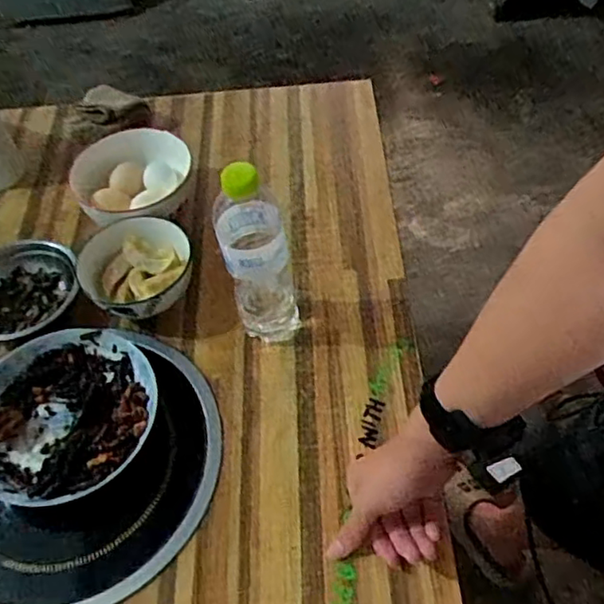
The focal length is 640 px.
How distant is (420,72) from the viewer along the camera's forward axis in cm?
217.1

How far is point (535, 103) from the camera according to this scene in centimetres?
224.2

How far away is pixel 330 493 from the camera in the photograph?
1.975 ft

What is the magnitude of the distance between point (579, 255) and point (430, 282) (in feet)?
4.747

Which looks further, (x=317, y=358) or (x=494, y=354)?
(x=317, y=358)

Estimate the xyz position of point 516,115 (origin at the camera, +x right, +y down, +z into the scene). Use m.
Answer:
(0.730, -0.635, 2.199)

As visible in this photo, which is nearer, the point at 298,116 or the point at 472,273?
the point at 298,116

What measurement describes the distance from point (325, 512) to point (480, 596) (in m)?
0.775

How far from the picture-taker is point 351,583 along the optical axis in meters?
0.558

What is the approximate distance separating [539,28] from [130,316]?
2207 millimetres

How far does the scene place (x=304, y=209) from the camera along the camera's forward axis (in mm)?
835

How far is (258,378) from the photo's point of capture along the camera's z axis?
0.691 m

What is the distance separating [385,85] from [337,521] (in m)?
1.802

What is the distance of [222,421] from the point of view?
66.4 cm

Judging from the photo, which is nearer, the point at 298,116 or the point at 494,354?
the point at 494,354

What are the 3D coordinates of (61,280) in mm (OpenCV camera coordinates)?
(-301, -26, 795)

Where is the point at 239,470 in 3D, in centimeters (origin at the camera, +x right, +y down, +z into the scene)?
(-6.2, 16.6, 62.6)

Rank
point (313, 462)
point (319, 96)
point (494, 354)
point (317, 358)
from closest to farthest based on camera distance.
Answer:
point (494, 354) < point (313, 462) < point (317, 358) < point (319, 96)

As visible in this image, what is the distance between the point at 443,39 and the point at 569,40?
50.9 centimetres

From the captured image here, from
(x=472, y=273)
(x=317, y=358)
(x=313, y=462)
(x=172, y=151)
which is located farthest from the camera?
(x=472, y=273)

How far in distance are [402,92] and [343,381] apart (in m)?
1.685

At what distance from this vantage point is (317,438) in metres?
0.642

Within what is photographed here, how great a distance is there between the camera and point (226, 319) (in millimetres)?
752
